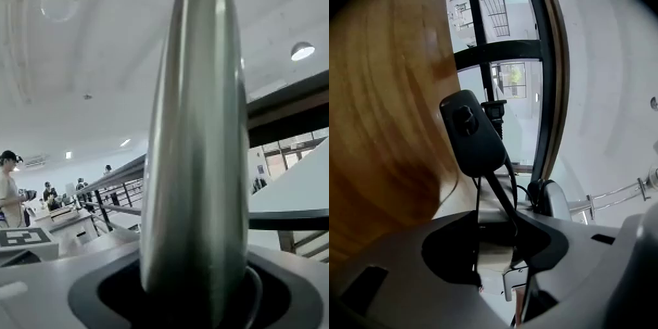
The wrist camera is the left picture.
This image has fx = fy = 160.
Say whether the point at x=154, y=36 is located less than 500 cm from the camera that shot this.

yep

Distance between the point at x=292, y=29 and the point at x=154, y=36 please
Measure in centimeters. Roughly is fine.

322

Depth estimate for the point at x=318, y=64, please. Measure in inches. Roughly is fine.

125

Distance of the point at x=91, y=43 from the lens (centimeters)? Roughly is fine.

273

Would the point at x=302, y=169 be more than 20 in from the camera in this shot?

yep

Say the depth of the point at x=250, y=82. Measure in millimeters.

4807

